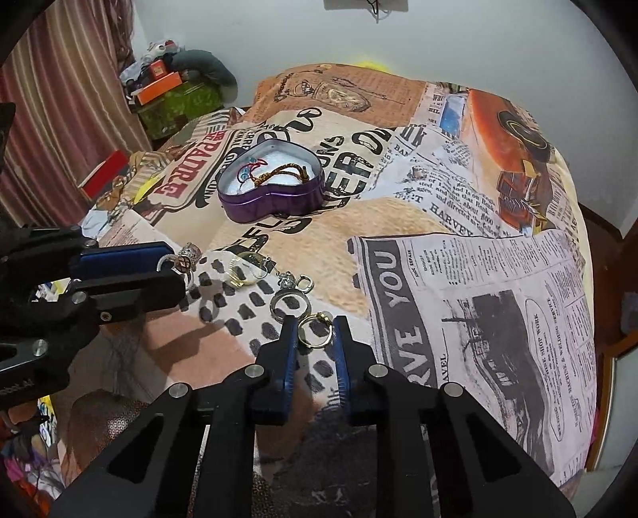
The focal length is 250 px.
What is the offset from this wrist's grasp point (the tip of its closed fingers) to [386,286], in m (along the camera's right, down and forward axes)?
(0.045, -0.022, 0.016)

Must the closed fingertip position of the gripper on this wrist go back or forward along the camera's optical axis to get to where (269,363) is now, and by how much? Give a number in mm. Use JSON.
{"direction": "back", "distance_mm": 45}

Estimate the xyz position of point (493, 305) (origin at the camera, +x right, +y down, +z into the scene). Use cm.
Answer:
(13.9, 3.2, 14.9)

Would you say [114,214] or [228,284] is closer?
[228,284]

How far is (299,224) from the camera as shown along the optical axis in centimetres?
17.5

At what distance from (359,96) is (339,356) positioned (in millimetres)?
556

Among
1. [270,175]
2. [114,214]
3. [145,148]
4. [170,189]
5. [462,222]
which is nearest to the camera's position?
[462,222]

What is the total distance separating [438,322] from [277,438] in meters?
0.108

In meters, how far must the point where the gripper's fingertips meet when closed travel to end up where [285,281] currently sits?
0.035

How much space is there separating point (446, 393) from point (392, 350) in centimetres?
5.4

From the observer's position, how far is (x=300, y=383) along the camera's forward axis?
0.106m

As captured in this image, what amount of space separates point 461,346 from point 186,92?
66.82 inches

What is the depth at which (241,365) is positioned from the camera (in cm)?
11.1

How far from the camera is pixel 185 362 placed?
108mm

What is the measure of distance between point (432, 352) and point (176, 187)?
29.6 centimetres

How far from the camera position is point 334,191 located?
24.3cm

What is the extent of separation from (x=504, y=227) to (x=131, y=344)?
1.072ft

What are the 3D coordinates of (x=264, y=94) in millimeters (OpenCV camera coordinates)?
(-113, -414, 493)

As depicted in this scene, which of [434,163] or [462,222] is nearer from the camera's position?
[462,222]

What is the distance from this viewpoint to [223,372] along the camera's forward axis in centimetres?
10.7

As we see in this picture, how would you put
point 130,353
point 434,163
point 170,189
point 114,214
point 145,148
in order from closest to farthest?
1. point 130,353
2. point 170,189
3. point 434,163
4. point 114,214
5. point 145,148

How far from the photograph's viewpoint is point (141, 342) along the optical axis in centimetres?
11.2

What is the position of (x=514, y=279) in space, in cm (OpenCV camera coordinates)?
(17.9, 1.4, 16.2)

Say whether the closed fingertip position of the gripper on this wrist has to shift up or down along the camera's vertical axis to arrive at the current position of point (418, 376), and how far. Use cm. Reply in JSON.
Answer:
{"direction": "down", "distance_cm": 2.0}

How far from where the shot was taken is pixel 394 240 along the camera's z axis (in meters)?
0.169

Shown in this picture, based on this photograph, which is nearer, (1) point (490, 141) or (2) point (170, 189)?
(2) point (170, 189)

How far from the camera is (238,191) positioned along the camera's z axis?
217 mm
